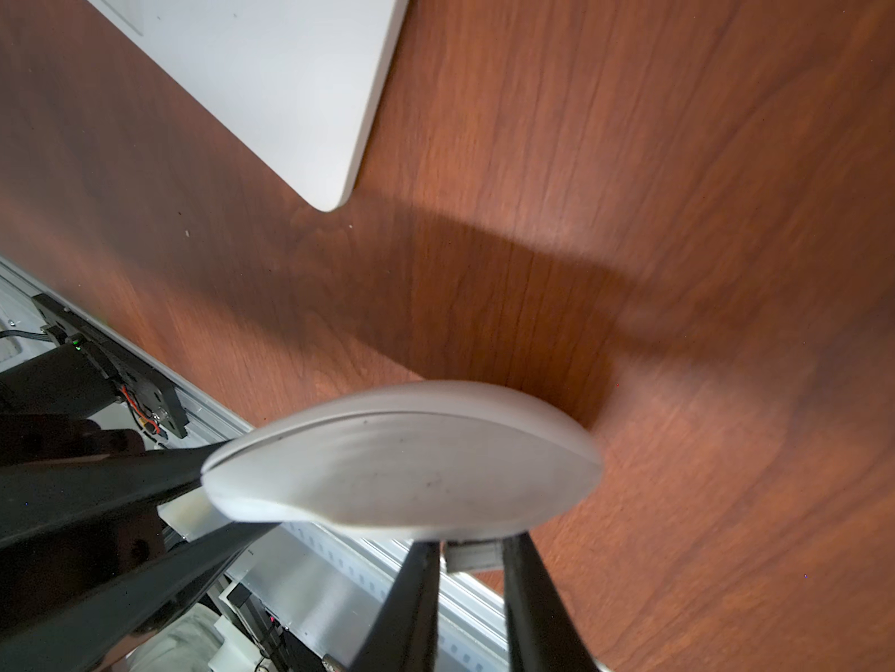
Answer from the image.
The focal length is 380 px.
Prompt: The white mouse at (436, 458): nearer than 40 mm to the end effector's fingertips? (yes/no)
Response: yes

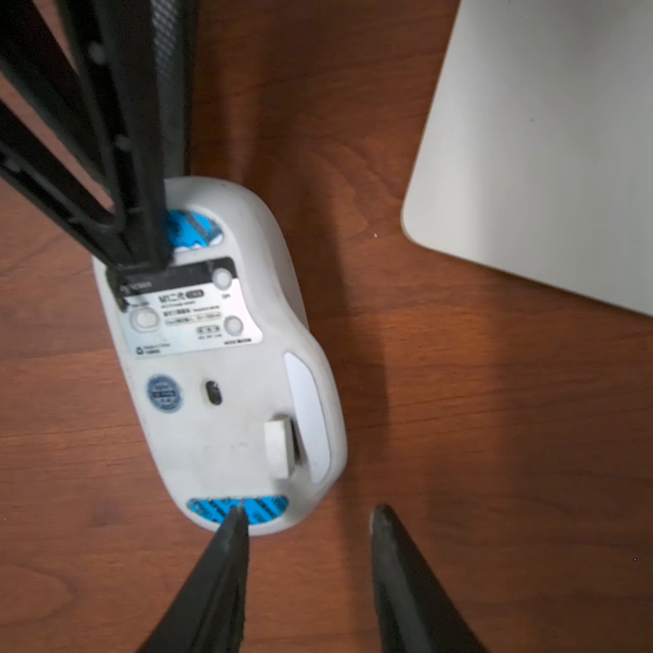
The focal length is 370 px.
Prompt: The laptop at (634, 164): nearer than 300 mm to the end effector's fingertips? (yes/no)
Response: yes

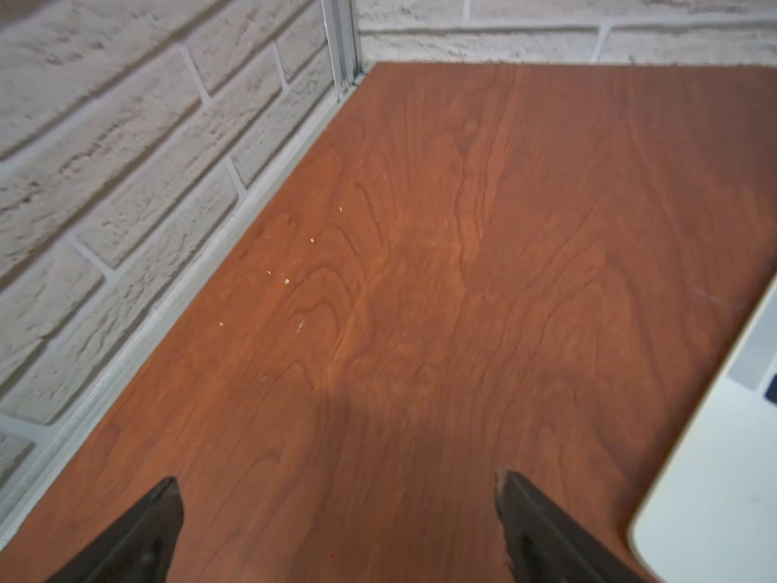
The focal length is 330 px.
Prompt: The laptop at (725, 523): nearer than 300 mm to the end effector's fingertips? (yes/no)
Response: yes

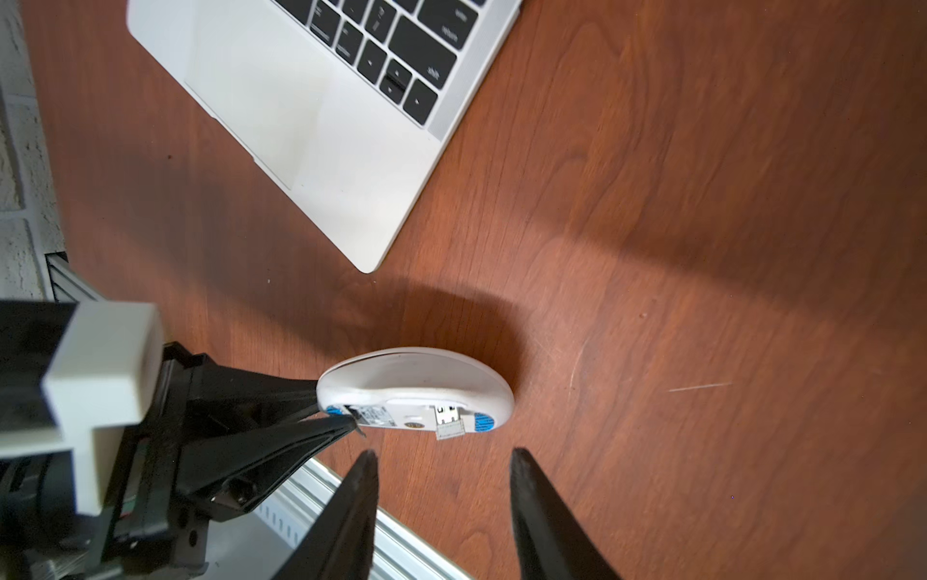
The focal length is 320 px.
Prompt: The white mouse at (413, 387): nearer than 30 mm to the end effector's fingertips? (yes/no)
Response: no

